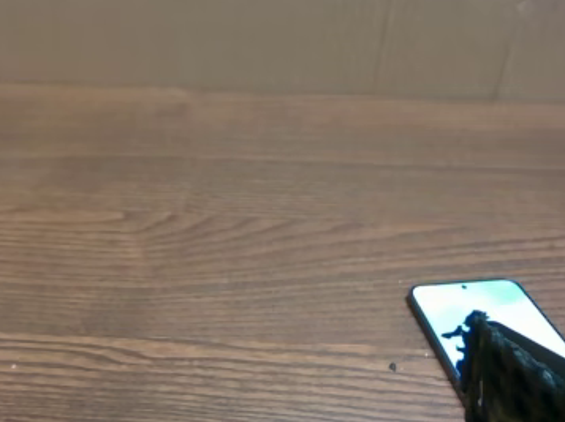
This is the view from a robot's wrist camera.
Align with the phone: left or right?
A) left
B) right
B)
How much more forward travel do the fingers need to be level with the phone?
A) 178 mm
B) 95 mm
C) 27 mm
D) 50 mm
A)
